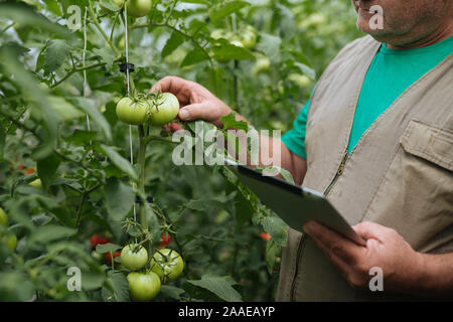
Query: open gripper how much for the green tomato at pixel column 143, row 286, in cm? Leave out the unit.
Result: 4.9
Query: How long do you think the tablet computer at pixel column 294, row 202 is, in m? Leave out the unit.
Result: 0.248
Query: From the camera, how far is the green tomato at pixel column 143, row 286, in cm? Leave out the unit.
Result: 99.8
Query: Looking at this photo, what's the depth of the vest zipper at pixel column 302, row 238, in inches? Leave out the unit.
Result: 49.1
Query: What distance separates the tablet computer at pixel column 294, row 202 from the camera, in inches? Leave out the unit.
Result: 39.5
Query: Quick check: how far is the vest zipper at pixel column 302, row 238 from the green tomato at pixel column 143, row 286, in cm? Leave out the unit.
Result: 37.0
